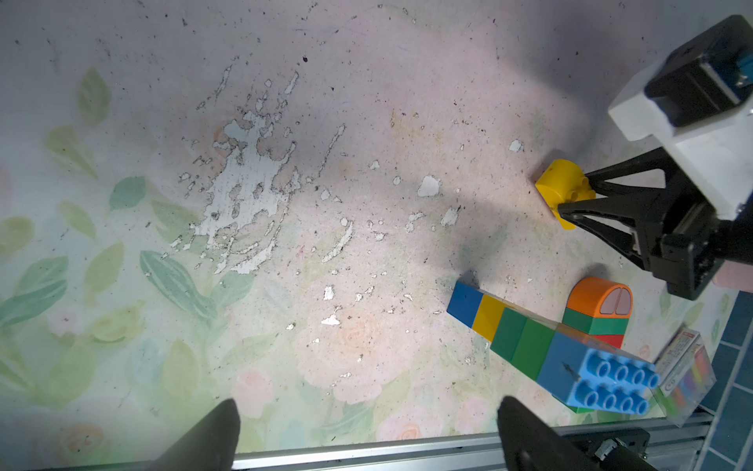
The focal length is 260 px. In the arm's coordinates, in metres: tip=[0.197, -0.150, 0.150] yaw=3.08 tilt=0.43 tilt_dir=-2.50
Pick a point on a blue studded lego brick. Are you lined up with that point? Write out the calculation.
Blue studded lego brick: pixel (464, 305)
Going straight down, the gripper lands at: (315, 283)
Gap right in the picture ≈ 0.134 m
Gap up in the picture ≈ -0.027 m
Picture right, in the arm's axes = (cos(yaw), sin(yaw)) = (cos(3.08), sin(3.08)) = (-0.998, 0.062)
Picture up, in the arm's axes = (-sin(yaw), cos(yaw)) = (-0.062, -0.998)
Move = gap right * picture right + gap up * picture up = 0.134 * (-0.998, 0.062) + (-0.027) * (-0.062, -0.998) = (-0.132, 0.035) m
New position = tip + move = (0.197, -0.150) + (-0.132, 0.035) = (0.065, -0.115) m
Distance to move = sqrt((-0.132)^2 + 0.035^2) = 0.137 m
Lined up (within 0.02 m)? 0.137 >= 0.02, so no
